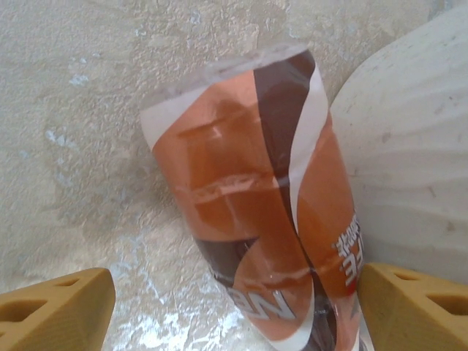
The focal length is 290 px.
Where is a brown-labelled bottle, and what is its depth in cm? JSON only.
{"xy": [248, 205], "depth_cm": 7.5}
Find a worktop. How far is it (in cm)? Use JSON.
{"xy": [73, 110], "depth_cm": 11.1}
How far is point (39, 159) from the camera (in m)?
0.106
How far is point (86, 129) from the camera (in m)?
0.112
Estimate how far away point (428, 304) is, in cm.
6.3
